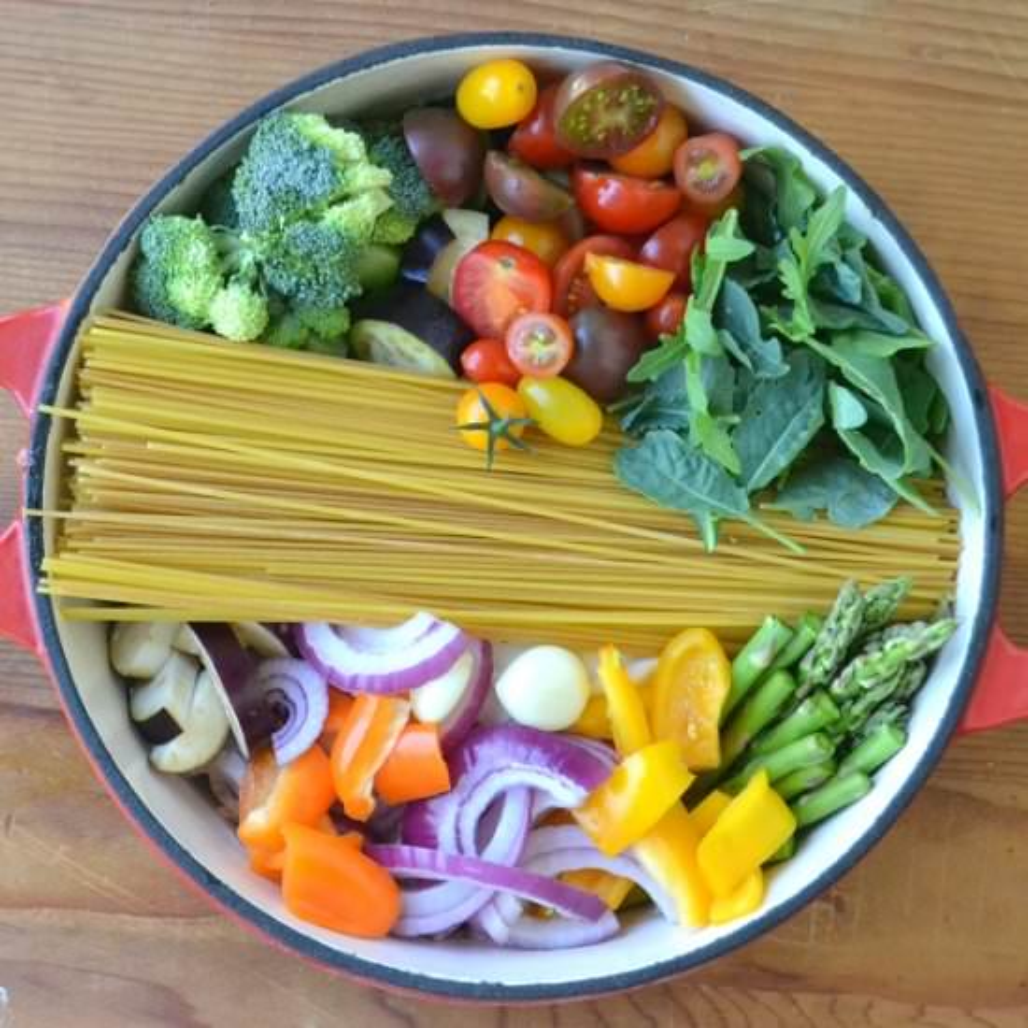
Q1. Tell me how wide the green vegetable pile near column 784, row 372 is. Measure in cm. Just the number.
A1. 10.5

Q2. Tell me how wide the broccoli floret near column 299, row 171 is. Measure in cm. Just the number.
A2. 3.9

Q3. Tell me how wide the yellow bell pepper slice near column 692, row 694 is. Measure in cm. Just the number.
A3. 2.1

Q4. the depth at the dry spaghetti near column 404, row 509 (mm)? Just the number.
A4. 670

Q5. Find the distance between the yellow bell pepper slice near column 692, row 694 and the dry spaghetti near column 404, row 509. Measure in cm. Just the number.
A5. 9.8

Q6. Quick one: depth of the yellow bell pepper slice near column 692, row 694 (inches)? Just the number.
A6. 26.4

